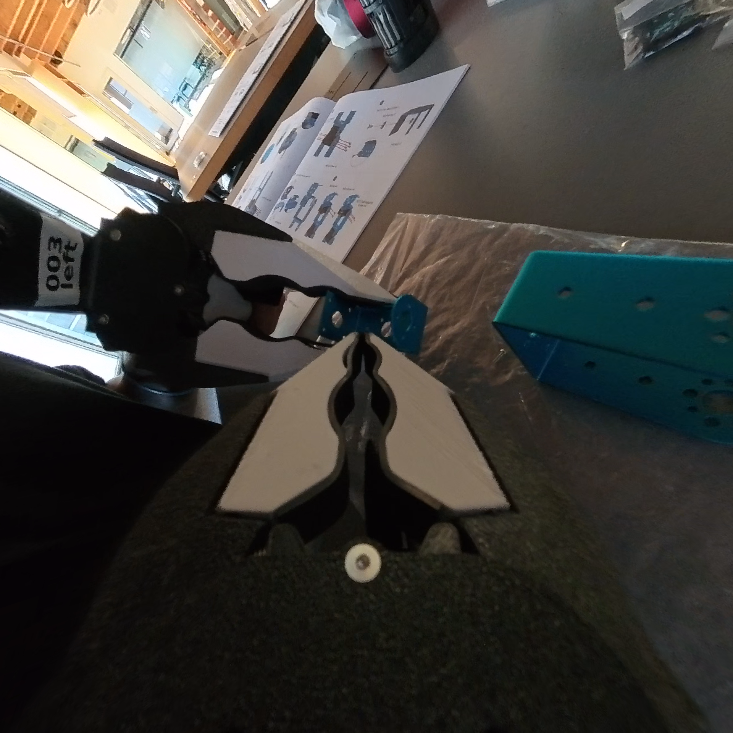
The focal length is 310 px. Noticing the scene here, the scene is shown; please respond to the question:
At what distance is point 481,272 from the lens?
0.171m

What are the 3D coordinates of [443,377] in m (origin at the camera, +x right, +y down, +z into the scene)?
(0.040, 0.006, 0.162)

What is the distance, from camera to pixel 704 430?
96 millimetres

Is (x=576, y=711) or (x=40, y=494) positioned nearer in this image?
(x=576, y=711)

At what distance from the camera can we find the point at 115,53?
13.471 ft

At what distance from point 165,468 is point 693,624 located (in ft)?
0.940

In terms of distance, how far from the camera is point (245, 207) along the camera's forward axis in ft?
1.514

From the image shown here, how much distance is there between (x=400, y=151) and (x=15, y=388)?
1.071 feet

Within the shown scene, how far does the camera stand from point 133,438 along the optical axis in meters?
0.229

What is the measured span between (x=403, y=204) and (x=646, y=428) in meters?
0.208

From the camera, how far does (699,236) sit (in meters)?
0.116

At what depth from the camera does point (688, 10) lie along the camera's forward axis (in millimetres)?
145

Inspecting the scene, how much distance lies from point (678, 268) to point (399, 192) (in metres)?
0.216

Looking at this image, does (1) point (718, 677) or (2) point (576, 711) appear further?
(1) point (718, 677)

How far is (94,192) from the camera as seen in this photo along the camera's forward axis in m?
3.542

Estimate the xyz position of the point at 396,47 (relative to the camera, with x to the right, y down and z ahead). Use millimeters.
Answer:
(30, -316, 305)
